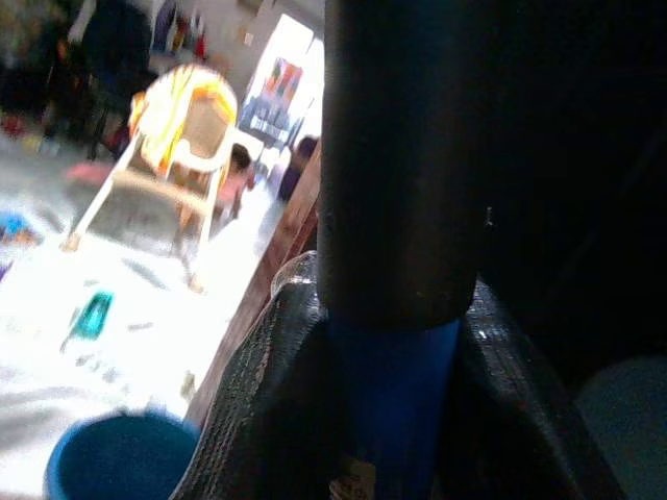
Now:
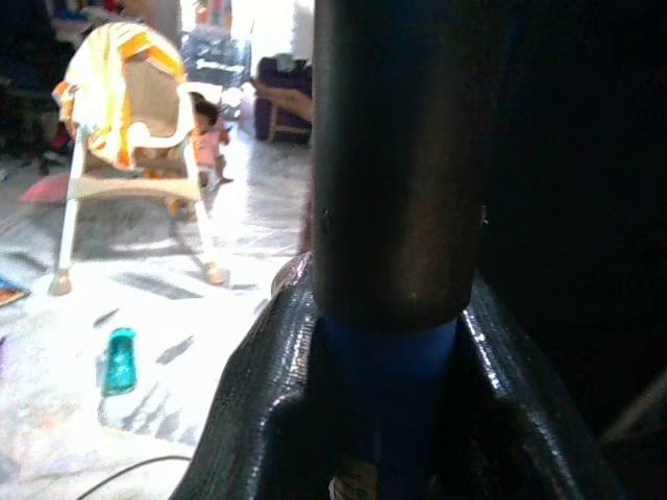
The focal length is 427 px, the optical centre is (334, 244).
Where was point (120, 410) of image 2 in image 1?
[78, 351]
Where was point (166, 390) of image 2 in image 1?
[121, 350]
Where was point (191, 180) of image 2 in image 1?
[208, 202]
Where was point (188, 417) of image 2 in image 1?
[130, 376]
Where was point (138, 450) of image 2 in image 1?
[83, 384]
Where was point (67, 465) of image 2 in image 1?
[22, 371]
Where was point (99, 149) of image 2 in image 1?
[148, 152]
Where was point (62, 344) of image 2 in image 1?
[53, 287]
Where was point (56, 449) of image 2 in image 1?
[18, 358]
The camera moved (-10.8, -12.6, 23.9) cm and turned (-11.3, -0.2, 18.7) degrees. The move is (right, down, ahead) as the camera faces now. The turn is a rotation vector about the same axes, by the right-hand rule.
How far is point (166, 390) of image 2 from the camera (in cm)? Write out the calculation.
Match in image 1: (121, 350)
Lens distortion: small
Corrected for the turn = (121, 350) rotated by (11.3, 0.2, -18.7) degrees = (162, 324)
Shift in y = 324 - 390 = -66 px
Pixels from centre = 324 - 244 = 80 px
Depth = (focal length × move down - pixels from centre × move ahead) / shift = (427 × (-12.6) - 80 × 23.9) / (-66) = (-5380.2 - 1912) / (-66) = -7292.2 / (-66) = 110.5 cm
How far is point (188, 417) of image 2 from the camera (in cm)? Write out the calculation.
Match in image 1: (130, 376)
Lens distortion: small
Corrected for the turn = (130, 376) rotated by (11.3, 0.2, -18.7) degrees = (179, 343)
Shift in y = 343 - 417 = -74 px
Pixels from centre = 343 - 244 = 99 px
Depth = (focal length × move down - pixels from centre × move ahead) / shift = (427 × (-12.6) - 99 × 23.9) / (-74) = (-5380.2 - 2366.1) / (-74) = -7746.3 / (-74) = 104.7 cm
